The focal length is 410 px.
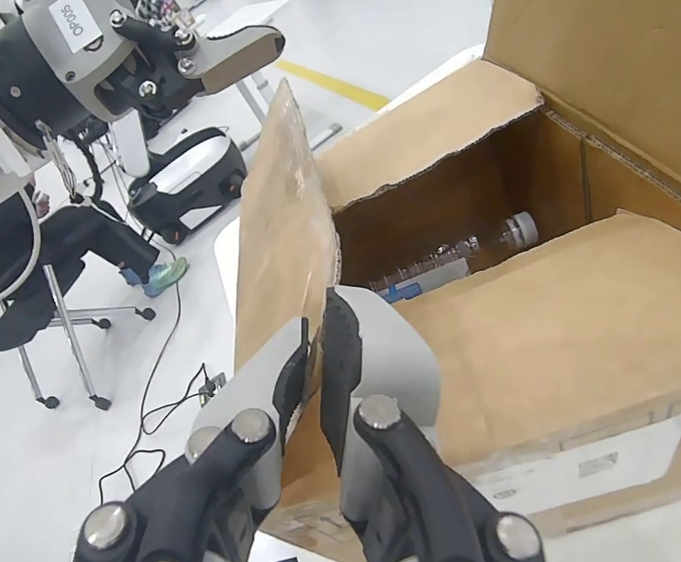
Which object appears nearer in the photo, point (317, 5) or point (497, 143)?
point (497, 143)

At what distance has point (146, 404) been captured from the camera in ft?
5.019

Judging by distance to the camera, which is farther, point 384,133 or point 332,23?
point 332,23

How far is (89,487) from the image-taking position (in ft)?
4.534

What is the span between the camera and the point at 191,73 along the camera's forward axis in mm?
210

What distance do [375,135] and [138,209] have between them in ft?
7.393

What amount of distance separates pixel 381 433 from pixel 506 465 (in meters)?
0.093

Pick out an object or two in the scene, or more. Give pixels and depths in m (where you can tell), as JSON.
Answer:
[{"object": "cardboard box", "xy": [595, 432], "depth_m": 0.140}, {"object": "clear plastic bottle", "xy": [458, 251]}]

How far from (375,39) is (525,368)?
332.1 centimetres

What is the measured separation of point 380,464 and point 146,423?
1660mm

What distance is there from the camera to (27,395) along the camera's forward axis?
2047 mm

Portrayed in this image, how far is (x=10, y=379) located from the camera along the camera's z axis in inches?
90.49

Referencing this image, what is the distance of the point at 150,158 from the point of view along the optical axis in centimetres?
232.2

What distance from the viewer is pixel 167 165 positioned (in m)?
2.301

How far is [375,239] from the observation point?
1.221 feet

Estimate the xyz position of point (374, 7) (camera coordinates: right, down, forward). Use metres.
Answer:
(0.256, -2.243, 3.518)

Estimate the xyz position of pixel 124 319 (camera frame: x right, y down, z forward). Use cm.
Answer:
(-117.3, 21.1, 207.7)

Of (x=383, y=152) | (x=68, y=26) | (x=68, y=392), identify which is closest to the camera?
(x=68, y=26)
